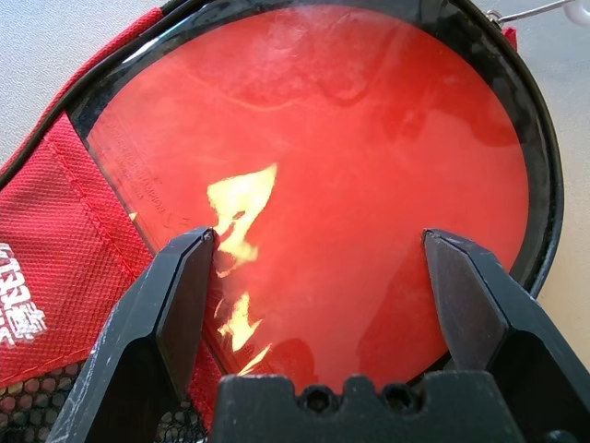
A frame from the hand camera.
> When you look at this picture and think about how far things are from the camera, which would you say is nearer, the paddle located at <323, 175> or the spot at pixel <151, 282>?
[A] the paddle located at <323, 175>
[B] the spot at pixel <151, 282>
B
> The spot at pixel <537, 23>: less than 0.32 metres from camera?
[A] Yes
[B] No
A
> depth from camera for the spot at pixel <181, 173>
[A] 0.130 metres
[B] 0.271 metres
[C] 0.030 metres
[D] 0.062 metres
A
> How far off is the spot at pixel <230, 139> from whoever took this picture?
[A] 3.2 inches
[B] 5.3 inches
B
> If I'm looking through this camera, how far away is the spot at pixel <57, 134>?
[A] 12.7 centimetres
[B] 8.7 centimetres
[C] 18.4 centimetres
A
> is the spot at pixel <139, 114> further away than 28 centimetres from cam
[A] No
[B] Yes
A
